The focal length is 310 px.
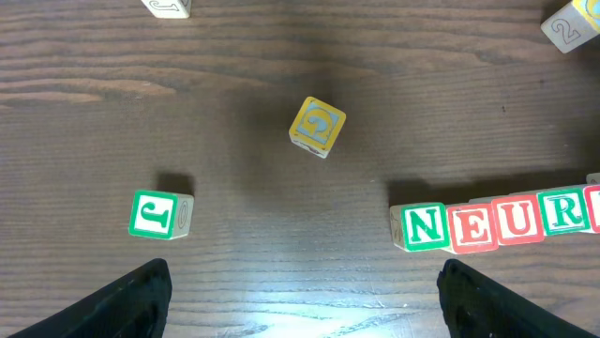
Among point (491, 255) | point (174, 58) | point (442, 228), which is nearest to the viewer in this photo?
point (442, 228)

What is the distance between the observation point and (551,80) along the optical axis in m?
0.236

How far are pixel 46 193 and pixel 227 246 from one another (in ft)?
0.490

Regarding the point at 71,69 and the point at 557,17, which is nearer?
the point at 557,17

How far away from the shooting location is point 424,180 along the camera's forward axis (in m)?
0.230

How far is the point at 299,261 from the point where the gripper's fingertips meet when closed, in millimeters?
135

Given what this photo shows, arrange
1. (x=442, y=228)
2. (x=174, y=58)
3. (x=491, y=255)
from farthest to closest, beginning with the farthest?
(x=174, y=58) → (x=491, y=255) → (x=442, y=228)

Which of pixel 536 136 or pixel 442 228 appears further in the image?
pixel 536 136

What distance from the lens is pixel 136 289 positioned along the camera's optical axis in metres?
0.076

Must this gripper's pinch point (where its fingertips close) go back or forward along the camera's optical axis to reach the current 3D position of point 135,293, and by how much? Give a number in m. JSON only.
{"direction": "back", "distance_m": 0.019}

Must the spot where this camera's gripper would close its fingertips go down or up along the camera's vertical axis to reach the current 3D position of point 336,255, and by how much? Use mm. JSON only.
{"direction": "down", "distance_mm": 30}

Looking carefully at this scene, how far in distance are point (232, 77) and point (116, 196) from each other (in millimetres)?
129

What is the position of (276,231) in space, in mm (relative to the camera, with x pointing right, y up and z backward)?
(-20, -46, -229)

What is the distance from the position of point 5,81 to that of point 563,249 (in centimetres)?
45.6

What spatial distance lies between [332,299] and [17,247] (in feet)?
0.800

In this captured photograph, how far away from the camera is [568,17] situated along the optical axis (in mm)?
219

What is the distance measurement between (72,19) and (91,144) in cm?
10.9

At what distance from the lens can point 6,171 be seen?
0.238 meters

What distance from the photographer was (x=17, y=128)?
242 millimetres

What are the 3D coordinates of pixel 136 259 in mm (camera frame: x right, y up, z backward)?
(-126, -68, -229)

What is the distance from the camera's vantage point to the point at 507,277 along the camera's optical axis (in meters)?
0.221

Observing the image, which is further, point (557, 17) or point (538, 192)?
point (557, 17)

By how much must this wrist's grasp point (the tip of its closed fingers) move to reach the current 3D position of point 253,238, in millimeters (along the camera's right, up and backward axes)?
(-36, -17, -133)

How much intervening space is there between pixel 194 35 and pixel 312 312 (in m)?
0.235

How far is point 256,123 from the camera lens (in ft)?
0.781

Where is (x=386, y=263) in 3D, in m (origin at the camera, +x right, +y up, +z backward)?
(0.062, -0.069, -0.224)

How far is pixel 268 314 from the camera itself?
0.730ft
